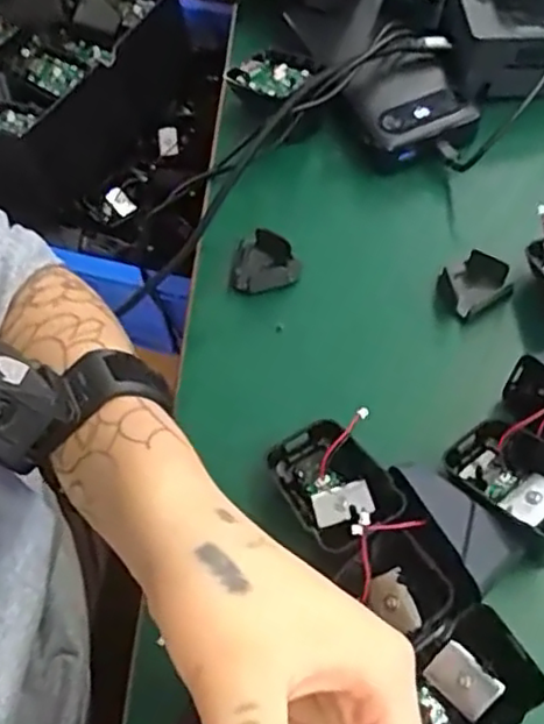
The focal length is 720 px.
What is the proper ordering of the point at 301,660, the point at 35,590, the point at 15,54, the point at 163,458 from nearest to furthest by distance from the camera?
1. the point at 301,660
2. the point at 163,458
3. the point at 35,590
4. the point at 15,54

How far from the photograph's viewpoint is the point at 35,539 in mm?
395

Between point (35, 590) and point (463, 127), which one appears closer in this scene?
point (35, 590)

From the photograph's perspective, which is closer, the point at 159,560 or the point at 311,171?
the point at 159,560

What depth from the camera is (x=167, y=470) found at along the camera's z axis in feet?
0.84

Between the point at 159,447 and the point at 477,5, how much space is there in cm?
36.6

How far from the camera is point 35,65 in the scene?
2.267ft

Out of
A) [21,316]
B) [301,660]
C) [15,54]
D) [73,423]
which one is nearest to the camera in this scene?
[301,660]

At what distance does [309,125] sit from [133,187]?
0.33m

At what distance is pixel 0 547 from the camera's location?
372 millimetres

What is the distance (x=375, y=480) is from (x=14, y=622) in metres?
0.20

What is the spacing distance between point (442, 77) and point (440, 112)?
1.36 inches

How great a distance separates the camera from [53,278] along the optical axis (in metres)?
0.36

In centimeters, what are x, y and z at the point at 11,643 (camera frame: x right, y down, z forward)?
(-13.3, 14.3, 36.2)

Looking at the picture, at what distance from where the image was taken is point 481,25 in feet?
1.50

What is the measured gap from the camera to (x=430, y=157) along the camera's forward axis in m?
0.46

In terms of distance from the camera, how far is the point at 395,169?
46.1 centimetres

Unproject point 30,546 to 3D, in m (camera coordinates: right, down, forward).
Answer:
(-0.132, 0.101, 0.391)

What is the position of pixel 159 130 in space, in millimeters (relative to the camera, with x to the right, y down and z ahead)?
(-120, -244, 776)

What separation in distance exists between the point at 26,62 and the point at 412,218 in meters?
0.46

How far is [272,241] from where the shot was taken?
1.416 ft

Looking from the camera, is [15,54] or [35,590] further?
[15,54]
